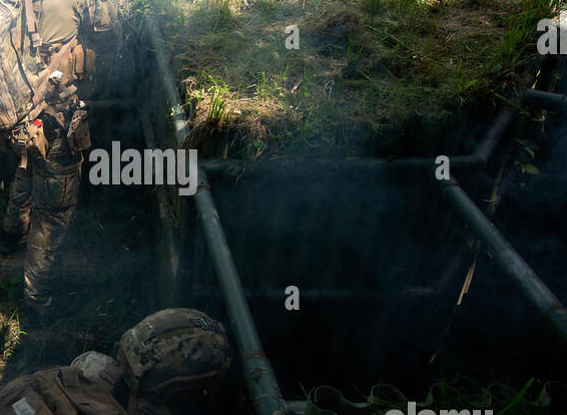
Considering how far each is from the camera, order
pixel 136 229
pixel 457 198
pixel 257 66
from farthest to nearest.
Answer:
1. pixel 136 229
2. pixel 257 66
3. pixel 457 198

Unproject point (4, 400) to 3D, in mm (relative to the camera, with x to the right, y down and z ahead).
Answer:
(-1142, 799, 2773)

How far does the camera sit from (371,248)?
4.28 metres

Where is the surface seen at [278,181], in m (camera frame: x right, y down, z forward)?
(-0.04, -0.14, 3.93)

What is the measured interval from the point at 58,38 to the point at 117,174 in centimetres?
129

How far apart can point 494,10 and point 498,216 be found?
1.54 m

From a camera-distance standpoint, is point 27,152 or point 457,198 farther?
point 27,152

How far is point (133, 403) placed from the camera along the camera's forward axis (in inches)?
120

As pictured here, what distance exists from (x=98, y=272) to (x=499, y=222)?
2825mm

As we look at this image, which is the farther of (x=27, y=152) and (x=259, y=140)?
(x=27, y=152)

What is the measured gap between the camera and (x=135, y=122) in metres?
5.74

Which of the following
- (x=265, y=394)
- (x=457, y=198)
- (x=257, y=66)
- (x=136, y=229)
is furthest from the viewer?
(x=136, y=229)

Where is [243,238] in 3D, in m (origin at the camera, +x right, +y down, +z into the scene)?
(-0.23, 0.17, 3.99)

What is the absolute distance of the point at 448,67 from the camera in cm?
455

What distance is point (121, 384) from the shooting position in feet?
10.2

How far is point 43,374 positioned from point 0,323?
233 cm

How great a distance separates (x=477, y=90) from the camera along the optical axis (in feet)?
14.3

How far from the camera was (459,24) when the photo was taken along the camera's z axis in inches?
202

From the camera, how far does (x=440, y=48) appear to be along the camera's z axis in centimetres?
478

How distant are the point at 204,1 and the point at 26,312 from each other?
8.67ft

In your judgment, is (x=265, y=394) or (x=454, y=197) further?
(x=454, y=197)

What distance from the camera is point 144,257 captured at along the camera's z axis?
545cm

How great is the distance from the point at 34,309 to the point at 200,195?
233 centimetres
